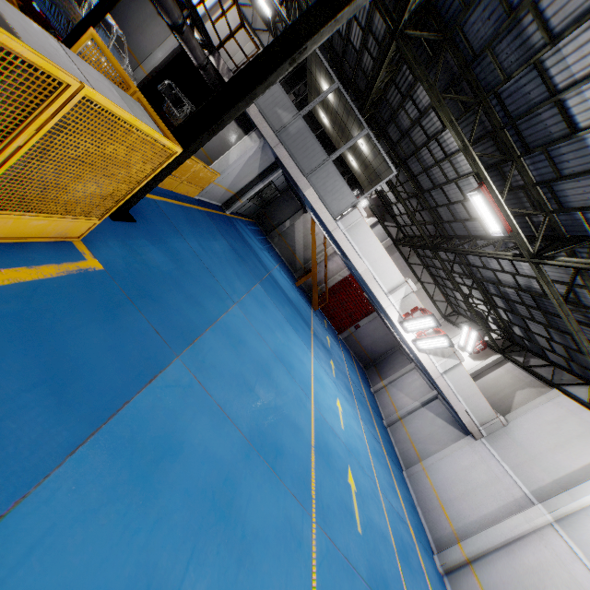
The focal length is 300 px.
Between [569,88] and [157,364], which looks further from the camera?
[569,88]

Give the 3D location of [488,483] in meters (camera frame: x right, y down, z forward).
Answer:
(7.75, 7.56, 11.84)

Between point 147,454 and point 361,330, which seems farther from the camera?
point 361,330

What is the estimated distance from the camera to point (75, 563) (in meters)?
2.41

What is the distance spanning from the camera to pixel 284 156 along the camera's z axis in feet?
38.3

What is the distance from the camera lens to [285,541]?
4.64 meters

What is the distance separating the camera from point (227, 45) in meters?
21.7

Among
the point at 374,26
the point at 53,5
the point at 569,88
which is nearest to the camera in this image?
the point at 569,88

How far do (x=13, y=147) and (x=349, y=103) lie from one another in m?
11.5

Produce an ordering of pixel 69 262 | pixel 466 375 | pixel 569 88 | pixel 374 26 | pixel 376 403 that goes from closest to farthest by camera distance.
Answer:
pixel 69 262, pixel 569 88, pixel 374 26, pixel 466 375, pixel 376 403

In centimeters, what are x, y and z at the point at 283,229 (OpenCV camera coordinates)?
(-94, -535, 2395)

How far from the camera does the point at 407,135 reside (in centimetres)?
1348

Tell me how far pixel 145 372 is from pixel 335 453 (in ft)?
21.4

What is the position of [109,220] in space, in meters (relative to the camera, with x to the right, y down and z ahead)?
(-3.70, -1.48, 5.88)

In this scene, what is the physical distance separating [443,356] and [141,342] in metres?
12.5

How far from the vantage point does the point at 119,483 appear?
10.1 feet

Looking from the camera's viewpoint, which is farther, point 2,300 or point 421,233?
point 421,233

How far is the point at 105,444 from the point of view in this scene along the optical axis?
3186 millimetres

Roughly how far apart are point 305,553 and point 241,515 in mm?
1606

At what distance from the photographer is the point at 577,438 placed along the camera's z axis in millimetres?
11219

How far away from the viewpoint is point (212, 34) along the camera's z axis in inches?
851

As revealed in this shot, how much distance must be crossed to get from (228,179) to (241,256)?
138 inches

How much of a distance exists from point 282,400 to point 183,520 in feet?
14.5
